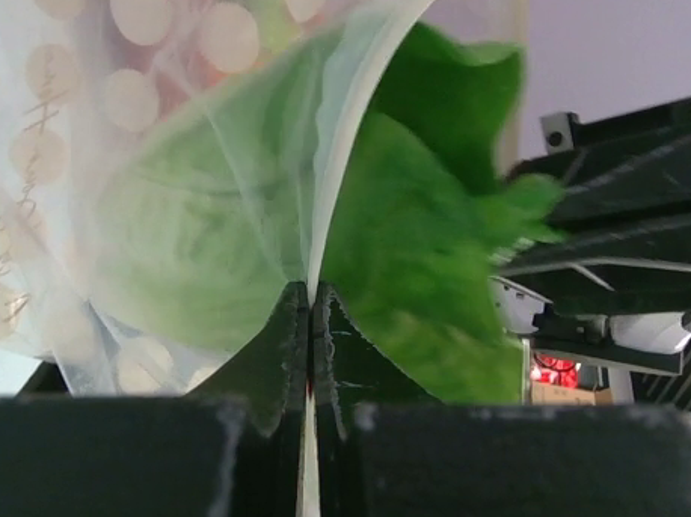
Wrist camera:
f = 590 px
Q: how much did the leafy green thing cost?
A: Can't tell its price from a photo.
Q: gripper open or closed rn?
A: closed, pinching the bag edge
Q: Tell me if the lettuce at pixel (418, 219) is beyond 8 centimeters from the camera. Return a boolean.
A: true
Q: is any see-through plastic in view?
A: yes
